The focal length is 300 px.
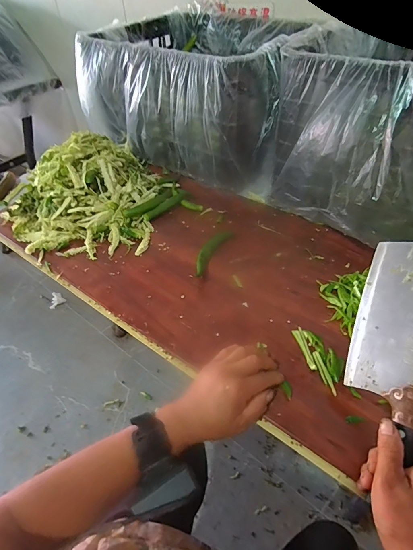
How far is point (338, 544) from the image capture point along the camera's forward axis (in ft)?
1.548

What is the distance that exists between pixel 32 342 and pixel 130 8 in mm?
1306

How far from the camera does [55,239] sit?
0.611 m

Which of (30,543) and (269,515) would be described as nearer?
(30,543)

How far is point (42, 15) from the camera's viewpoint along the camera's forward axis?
1.218 m

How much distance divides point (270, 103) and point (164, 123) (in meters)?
0.244

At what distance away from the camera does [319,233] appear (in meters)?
0.596

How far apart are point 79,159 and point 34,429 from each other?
962 mm

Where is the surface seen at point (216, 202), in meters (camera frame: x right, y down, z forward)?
(0.022, -0.161, 0.678)

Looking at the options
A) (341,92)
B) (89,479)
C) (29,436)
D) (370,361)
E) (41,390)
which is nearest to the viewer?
(89,479)

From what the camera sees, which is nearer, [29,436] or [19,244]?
[19,244]

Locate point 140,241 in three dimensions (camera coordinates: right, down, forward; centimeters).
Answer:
(-12.9, -6.6, 59.8)

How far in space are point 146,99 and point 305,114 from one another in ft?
1.090

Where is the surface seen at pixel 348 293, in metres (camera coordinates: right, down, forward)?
(0.225, 0.030, 0.483)

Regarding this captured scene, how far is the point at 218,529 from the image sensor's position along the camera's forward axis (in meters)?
0.878

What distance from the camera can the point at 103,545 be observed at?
383 mm

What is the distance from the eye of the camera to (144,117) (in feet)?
2.189

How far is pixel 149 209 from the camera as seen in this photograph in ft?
2.142

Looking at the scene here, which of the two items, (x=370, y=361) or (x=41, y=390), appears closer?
(x=370, y=361)

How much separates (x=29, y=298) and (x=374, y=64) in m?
1.567

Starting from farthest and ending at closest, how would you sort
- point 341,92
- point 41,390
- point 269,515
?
1. point 41,390
2. point 269,515
3. point 341,92

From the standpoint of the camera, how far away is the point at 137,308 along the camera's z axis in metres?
0.496

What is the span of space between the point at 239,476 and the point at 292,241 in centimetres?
80.3
